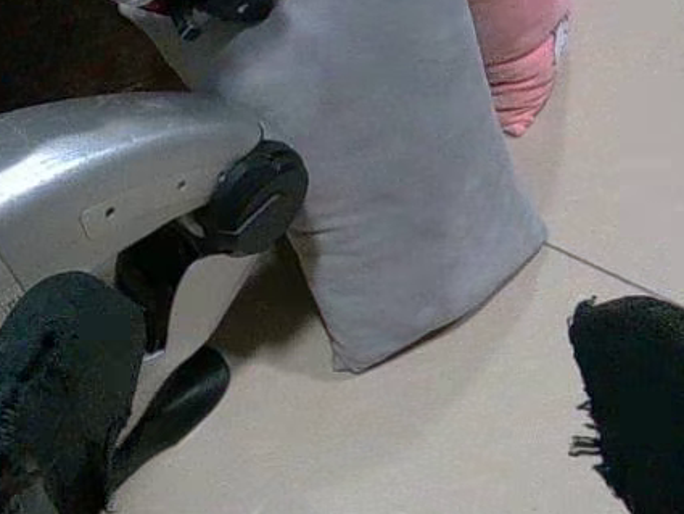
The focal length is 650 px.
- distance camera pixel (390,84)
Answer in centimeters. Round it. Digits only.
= 50
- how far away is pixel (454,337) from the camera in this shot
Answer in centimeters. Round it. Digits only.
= 68
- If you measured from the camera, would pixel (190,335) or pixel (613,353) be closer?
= pixel (613,353)
